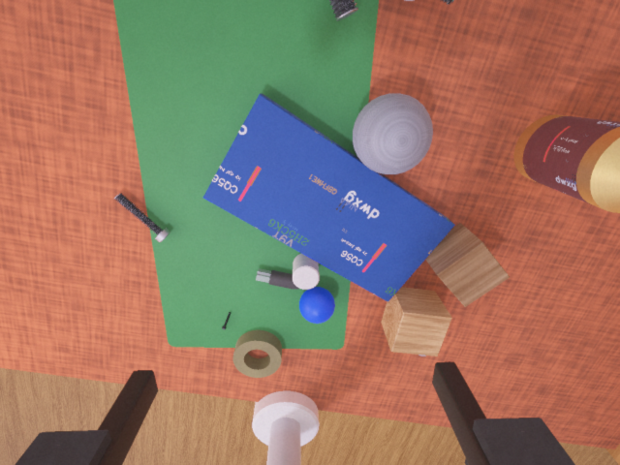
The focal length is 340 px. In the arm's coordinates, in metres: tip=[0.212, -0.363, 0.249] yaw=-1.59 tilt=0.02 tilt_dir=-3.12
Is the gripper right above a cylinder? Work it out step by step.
Cylinder: at (305, 272)
Going straight down, the gripper lands at: (299, 182)
Gap right in the picture ≈ 0.004 m
Gap up in the picture ≈ -0.092 m
Picture right, in the arm's axes = (cos(yaw), sin(yaw)) = (cos(-1.59), sin(-1.59)) = (-0.019, -1.000)
Picture up, in the arm's axes = (-sin(yaw), cos(yaw)) = (1.000, -0.019)
Move = gap right × picture right + gap up × picture up = 0.004 × (-0.019, -1.000) + (-0.092) × (1.000, -0.019) = (-0.092, -0.002) m
New position = tip + move = (0.212, -0.363) + (-0.092, -0.002) = (0.120, -0.365) m
Length of the move = √((-0.092)² + (-0.002)²) = 0.092 m
Lined up (within 0.02 m)? 0.092 ≥ 0.02, so no
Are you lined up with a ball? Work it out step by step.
Ball: at (392, 134)
Going straight down, the gripper lands at: (299, 182)
Gap right in the picture ≈ 0.074 m
Gap up in the picture ≈ 0.048 m
Picture right, in the arm's axes = (cos(yaw), sin(yaw)) = (cos(-1.59), sin(-1.59)) = (-0.019, -1.000)
Picture up, in the arm's axes = (-sin(yaw), cos(yaw)) = (1.000, -0.019)
Move = gap right × picture right + gap up × picture up = 0.074 × (-0.019, -1.000) + 0.048 × (1.000, -0.019) = (0.047, -0.075) m
New position = tip + move = (0.212, -0.363) + (0.047, -0.075) = (0.259, -0.438) m
Length of the move = √(0.047² + (-0.075)²) = 0.089 m
Lined up (within 0.02 m)? 0.089 ≥ 0.02, so no
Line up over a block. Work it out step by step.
Block: at (466, 265)
Going straight down, the gripper lands at: (299, 182)
Gap right in the picture ≈ 0.159 m
Gap up in the picture ≈ -0.077 m
Picture right, in the arm's axes = (cos(yaw), sin(yaw)) = (cos(-1.59), sin(-1.59)) = (-0.019, -1.000)
Picture up, in the arm's axes = (-sin(yaw), cos(yaw)) = (1.000, -0.019)
Move = gap right × picture right + gap up × picture up = 0.159 × (-0.019, -1.000) + (-0.077) × (1.000, -0.019) = (-0.080, -0.158) m
New position = tip + move = (0.212, -0.363) + (-0.080, -0.158) = (0.132, -0.521) m
Length of the move = √((-0.080)² + (-0.158)²) = 0.177 m
Lined up to begin with (within 0.02 m)? 0.177 ≥ 0.02, so no
